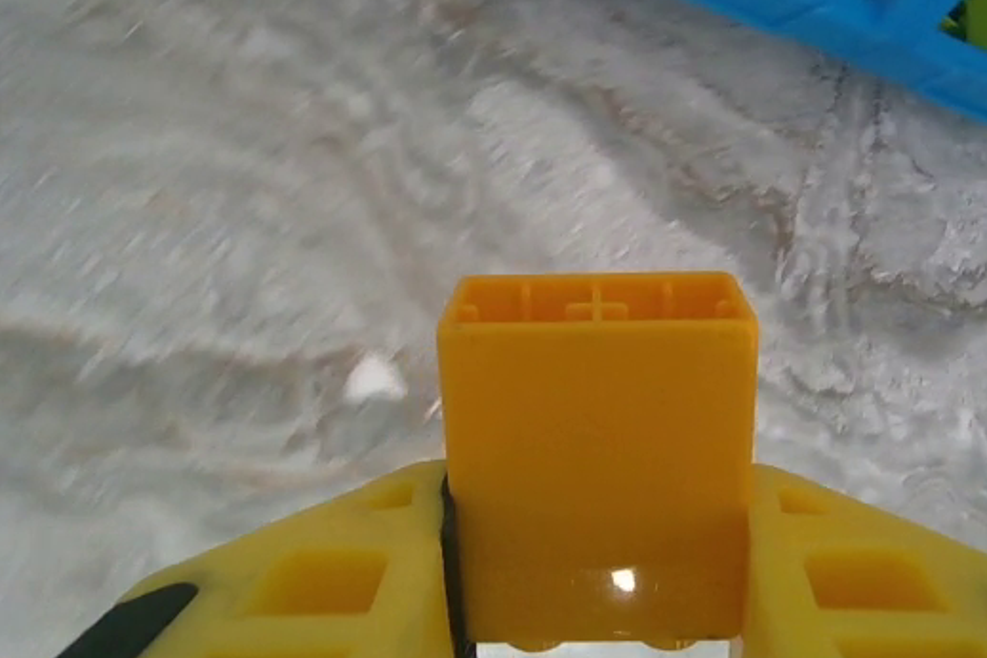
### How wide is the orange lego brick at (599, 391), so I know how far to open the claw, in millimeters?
approximately 31 mm

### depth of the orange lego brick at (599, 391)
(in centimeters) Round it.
approximately 8 cm

